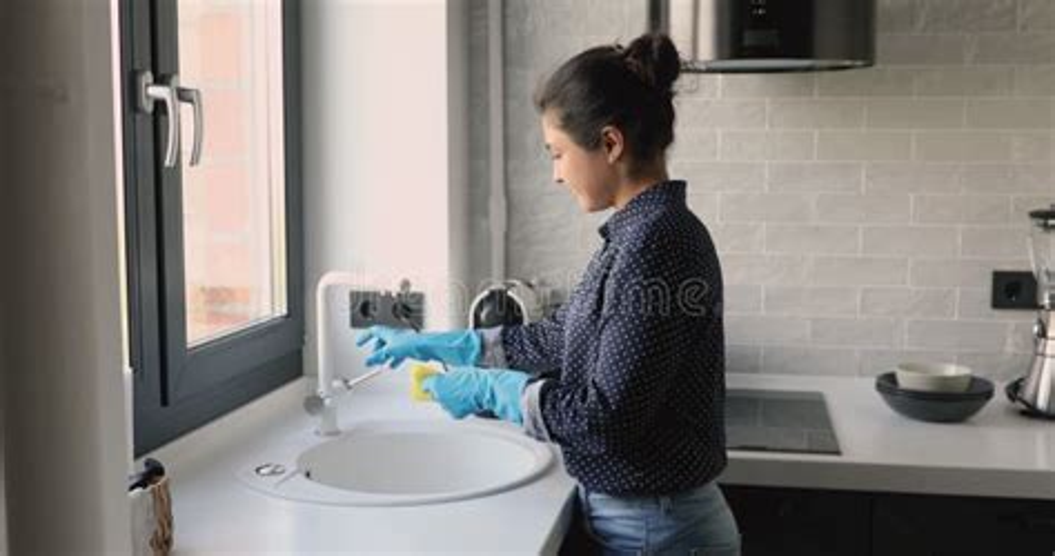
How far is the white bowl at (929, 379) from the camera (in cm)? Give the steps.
Edge pixels: (895, 377), (972, 377)
Actual span ≈ 15.1 cm
Apparent span = 972 - 895 = 77 px
Focal length ≈ 1140 px
Distance = focal length * actual span / apparent span = 1140 * 15.1 / 77 = 223.6 cm
